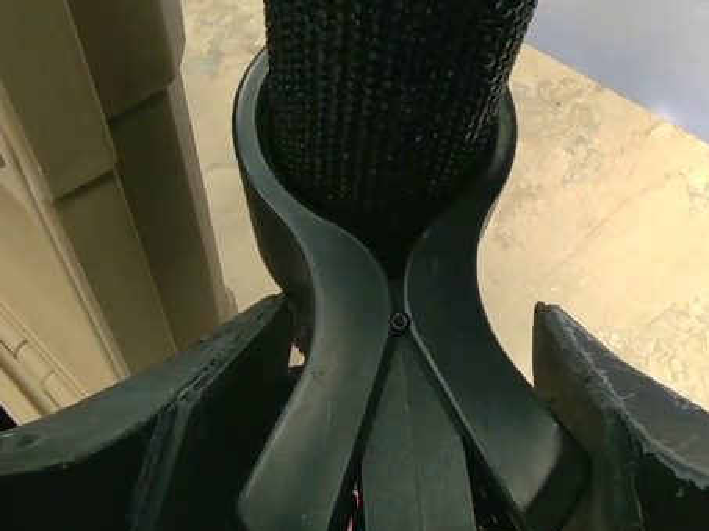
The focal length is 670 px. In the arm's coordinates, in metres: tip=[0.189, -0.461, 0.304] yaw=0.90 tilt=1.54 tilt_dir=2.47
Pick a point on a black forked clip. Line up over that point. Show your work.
Black forked clip: at (417, 420)
Going straight down, the gripper lands at: (412, 317)
Error right in the image ≈ 0.002 m
Error up in the image ≈ -0.037 m
Image right, in the arm's axes = (cos(yaw), sin(yaw)) = (cos(0.90), sin(0.90)) = (0.622, 0.783)
Image up, in the arm's axes = (-sin(yaw), cos(yaw)) = (-0.783, 0.622)
Move = error right · image right + error up · image up = 0.002 · (0.622, 0.783) + (-0.037) · (-0.783, 0.622) = (0.030, -0.021) m
Target = tip + move = (0.189, -0.461) + (0.030, -0.021) = (0.219, -0.482) m
Distance to move = √(0.030² + (-0.021)²) = 0.037 m
Lined up already (within 0.02 m)? 0.037 ≥ 0.02, so no
